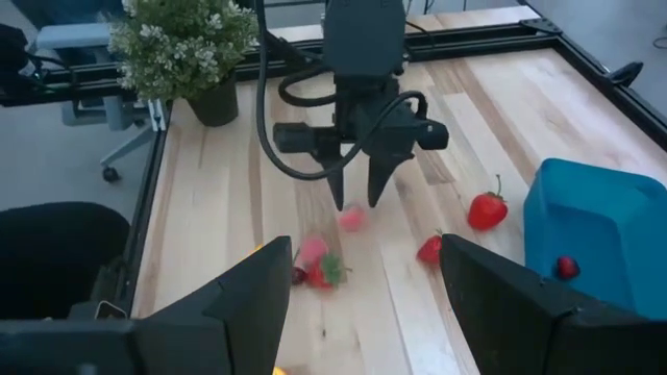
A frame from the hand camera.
sideways and vertical correction to aim the gripper at the small dark red berry at column 299, row 275?
left: 4.8 centimeters, down: 15.5 centimeters
Which side of the fingers is the red strawberry at column 487, row 214 on, and how far over?
right: 16.7 centimeters
I need the approach-axis distance from the fingertips to the red strawberry at column 487, row 214.
~26.4 centimeters
